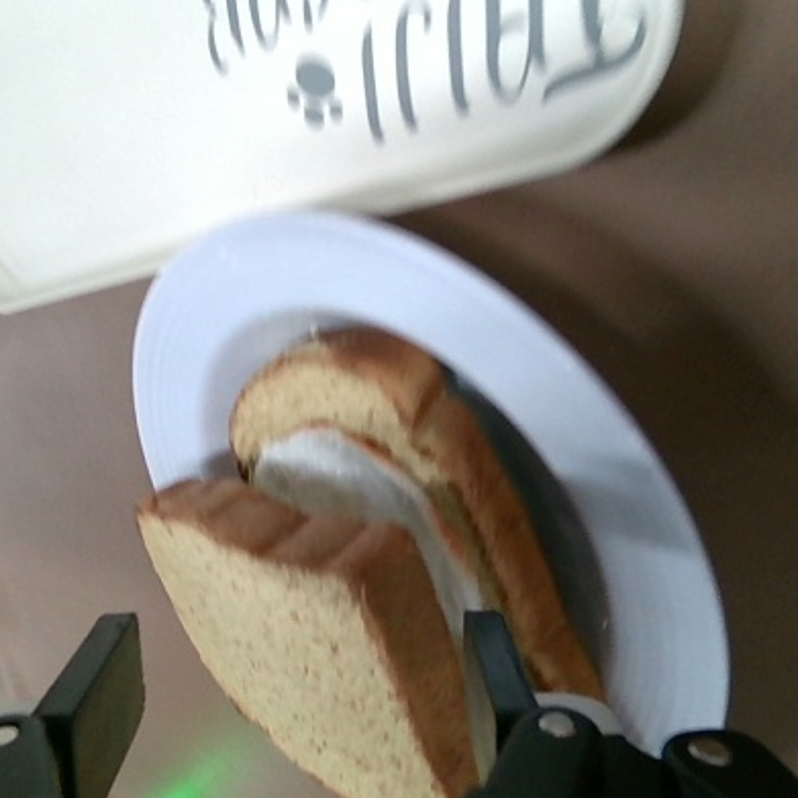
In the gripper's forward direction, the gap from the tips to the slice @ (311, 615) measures three centimetres.
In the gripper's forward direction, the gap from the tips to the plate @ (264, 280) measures eight centimetres.
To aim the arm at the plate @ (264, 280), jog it one centimetre to the left and seven centimetres up.
